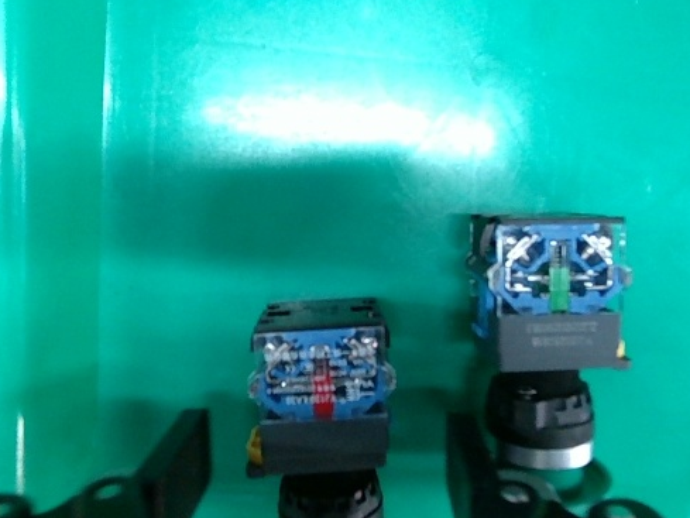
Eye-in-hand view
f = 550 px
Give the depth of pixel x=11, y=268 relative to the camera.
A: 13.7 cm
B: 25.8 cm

A

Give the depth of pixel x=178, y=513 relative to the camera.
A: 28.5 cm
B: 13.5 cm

B

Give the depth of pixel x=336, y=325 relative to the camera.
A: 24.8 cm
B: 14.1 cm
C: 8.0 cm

B

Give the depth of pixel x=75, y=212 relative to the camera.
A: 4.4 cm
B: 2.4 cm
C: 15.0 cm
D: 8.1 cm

C

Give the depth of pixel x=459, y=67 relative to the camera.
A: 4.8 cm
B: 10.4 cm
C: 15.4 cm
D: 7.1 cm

C

